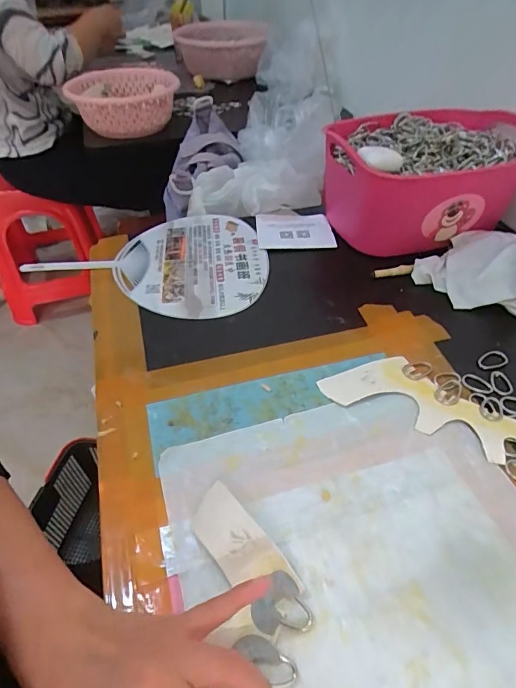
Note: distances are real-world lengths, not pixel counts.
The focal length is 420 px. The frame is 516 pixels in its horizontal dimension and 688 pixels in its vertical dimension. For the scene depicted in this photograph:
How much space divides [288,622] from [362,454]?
5.60 inches

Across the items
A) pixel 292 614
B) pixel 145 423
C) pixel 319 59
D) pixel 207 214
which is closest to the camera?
pixel 292 614

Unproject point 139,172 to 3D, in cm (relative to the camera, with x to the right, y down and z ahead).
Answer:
(-28.9, -41.9, 103.6)

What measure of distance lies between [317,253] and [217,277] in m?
0.14

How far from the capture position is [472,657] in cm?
26.4

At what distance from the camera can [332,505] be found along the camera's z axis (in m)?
0.33

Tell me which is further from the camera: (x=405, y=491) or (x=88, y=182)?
(x=88, y=182)

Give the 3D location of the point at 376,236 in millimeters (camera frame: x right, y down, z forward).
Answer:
(162, -147, 578)

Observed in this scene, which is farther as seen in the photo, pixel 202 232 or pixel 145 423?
pixel 202 232

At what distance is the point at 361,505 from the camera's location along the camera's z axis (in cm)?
33.4

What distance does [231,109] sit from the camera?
1019 millimetres

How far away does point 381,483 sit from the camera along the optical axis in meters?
0.35

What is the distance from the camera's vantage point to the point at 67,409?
53.09 inches

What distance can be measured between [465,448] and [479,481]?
0.03 metres

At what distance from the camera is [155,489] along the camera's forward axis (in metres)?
0.35

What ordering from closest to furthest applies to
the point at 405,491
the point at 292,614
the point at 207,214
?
1. the point at 292,614
2. the point at 405,491
3. the point at 207,214

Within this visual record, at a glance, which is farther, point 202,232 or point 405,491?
point 202,232

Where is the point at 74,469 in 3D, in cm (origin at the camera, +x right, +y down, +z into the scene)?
(-44.8, 30.6, 103.6)

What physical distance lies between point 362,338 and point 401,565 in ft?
0.76

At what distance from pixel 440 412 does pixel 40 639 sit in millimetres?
348

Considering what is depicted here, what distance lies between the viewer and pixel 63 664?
23.1 centimetres

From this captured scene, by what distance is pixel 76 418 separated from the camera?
1333 millimetres

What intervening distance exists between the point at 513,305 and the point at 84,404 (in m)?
1.17
